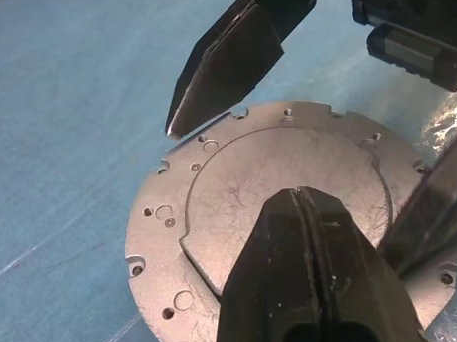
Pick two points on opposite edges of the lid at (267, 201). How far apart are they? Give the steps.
Real size ≈ 8.7 cm
Endpoints: (137, 305), (371, 120)
Apparent size = √((371 - 137)² + (305 - 120)²) = 298 px
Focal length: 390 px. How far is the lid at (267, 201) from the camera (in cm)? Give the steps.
Distance = focal length × real size / apparent size = 390 × 8.7 / 298 = 11.4 cm
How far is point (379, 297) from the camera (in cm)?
6.1
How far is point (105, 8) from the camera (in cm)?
28.9
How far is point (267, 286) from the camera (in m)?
0.063
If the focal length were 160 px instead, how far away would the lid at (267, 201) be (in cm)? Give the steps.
Distance = focal length × real size / apparent size = 160 × 8.7 / 298 = 4.7 cm
